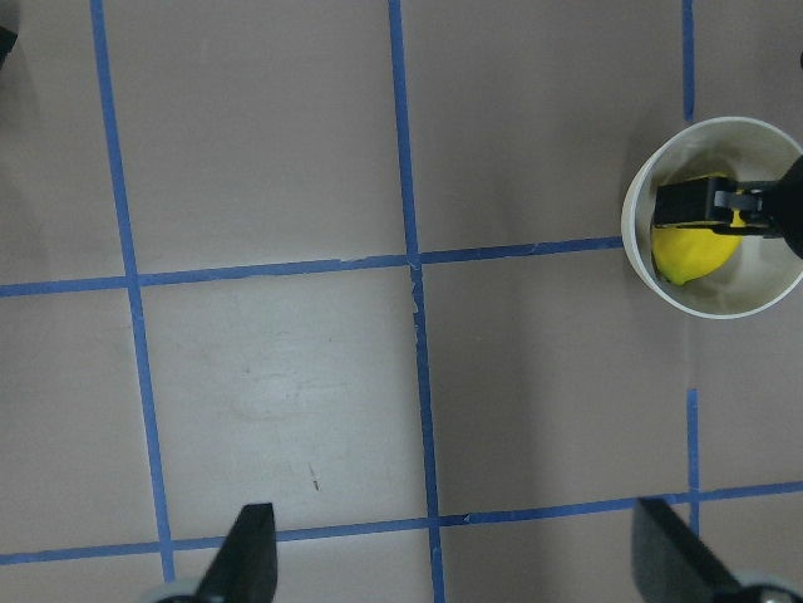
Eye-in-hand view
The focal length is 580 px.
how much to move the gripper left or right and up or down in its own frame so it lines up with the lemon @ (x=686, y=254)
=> right by 20.4 cm, then up by 6.2 cm
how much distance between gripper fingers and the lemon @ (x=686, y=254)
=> 36.9 cm
